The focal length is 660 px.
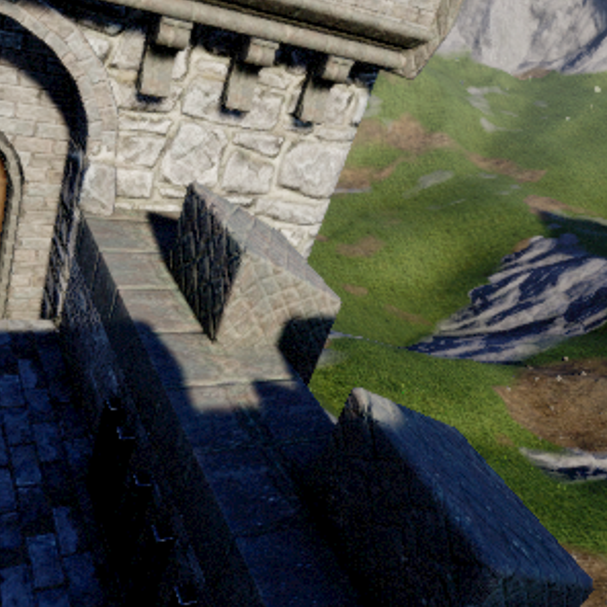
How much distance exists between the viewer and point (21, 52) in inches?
260

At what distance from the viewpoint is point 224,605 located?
14.0ft

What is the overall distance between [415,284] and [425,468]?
46.7m

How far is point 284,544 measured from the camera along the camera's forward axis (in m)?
4.24

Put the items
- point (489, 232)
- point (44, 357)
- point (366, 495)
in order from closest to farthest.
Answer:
point (366, 495) → point (44, 357) → point (489, 232)

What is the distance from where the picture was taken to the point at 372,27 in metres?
7.08

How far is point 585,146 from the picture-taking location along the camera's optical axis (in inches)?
2717

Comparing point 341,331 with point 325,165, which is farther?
point 341,331

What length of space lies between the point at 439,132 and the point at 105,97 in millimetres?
66069

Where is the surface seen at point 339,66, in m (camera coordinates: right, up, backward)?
(0.37, 2.70, -7.37)

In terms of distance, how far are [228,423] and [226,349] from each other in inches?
37.5

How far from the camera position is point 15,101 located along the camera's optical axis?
22.5ft

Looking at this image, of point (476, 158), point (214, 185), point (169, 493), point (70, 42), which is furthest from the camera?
point (476, 158)

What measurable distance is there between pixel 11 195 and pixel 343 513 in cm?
546

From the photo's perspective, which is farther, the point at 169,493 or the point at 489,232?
the point at 489,232

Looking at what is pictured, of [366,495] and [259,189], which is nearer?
[366,495]

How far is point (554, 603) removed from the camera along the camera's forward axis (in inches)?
158

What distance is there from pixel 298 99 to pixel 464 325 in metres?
39.0

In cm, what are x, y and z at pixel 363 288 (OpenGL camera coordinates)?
(406, 123, -4720)

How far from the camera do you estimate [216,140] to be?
24.8ft

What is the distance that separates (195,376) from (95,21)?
363 cm

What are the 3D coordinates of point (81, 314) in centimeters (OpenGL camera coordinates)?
(-248, -11, -706)

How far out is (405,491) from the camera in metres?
3.81
